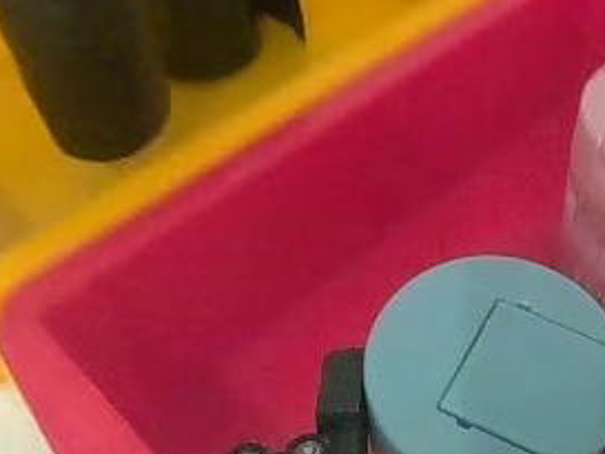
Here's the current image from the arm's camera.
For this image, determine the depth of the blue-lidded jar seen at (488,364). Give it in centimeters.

Looks like 15.2 centimeters.

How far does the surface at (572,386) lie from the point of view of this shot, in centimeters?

I'd estimate 14.8 centimeters.

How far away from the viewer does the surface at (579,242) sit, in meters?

It's about 0.246 meters away.

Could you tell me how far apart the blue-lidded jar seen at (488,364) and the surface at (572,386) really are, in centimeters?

I get 1.5 centimeters.

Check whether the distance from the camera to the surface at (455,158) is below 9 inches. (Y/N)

N.

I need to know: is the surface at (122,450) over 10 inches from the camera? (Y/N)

N.

